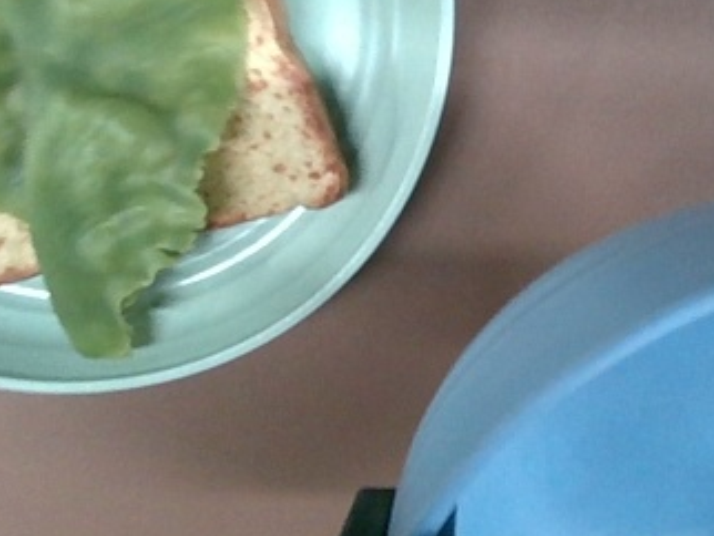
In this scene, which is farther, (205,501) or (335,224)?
(205,501)

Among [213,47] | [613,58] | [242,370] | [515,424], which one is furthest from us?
[242,370]

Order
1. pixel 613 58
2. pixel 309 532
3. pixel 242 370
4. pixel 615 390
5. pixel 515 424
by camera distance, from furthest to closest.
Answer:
1. pixel 309 532
2. pixel 242 370
3. pixel 613 58
4. pixel 615 390
5. pixel 515 424

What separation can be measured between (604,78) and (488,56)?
1.31 inches

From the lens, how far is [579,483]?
0.589 ft

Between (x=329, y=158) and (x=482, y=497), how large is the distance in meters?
0.092

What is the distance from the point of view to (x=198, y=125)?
204mm

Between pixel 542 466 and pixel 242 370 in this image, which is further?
pixel 242 370

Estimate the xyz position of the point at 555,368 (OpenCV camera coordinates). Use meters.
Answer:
(0.025, 0.013, 0.108)

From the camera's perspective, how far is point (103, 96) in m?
0.201

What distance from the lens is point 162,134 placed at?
0.202 m

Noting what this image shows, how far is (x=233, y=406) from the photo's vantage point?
0.906 feet

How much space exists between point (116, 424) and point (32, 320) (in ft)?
0.161

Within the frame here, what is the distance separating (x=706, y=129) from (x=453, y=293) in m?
0.088

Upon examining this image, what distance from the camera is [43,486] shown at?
0.948ft

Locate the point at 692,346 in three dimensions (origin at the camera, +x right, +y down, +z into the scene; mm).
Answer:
(67, 16, 165)

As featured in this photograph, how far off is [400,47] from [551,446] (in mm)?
106

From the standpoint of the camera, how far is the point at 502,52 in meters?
0.231

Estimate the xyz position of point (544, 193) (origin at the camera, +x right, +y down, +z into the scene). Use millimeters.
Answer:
(55, -22, 246)

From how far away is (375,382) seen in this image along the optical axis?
0.272 metres

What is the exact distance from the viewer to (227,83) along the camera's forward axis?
0.678ft

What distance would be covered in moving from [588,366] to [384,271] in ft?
0.509
